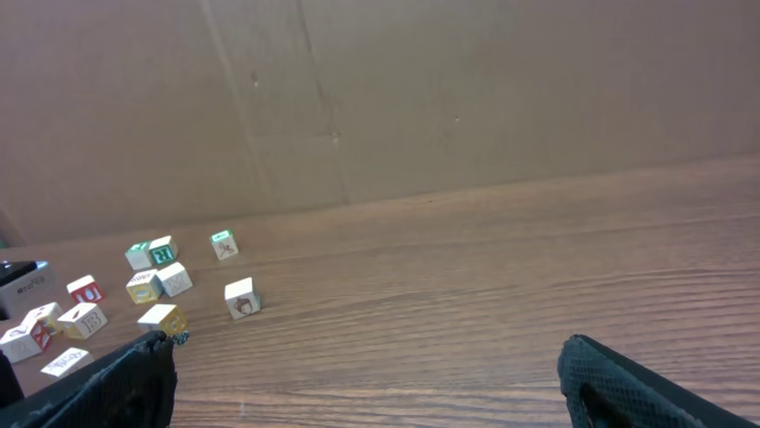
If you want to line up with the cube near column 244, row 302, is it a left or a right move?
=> left
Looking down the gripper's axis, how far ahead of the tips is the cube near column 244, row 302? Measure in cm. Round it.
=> 27
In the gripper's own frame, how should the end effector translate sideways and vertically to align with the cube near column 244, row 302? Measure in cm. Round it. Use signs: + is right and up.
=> [-15, -19]
